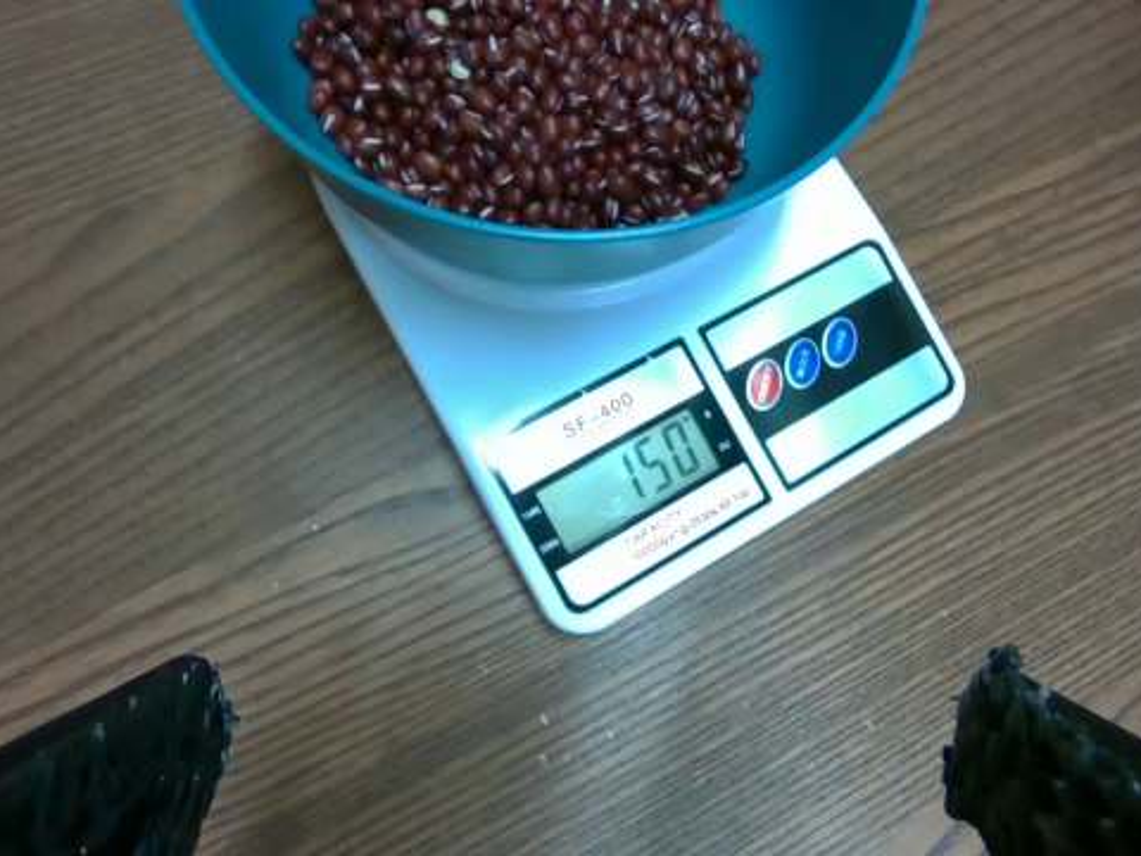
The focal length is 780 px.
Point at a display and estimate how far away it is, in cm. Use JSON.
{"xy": [626, 483], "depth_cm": 22.3}
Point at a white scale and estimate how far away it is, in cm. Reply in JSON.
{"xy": [666, 403], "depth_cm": 22.7}
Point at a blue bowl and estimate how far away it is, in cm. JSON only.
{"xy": [835, 43], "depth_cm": 20.2}
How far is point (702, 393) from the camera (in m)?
0.230
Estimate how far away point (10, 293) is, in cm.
23.4
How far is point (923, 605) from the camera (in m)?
0.243
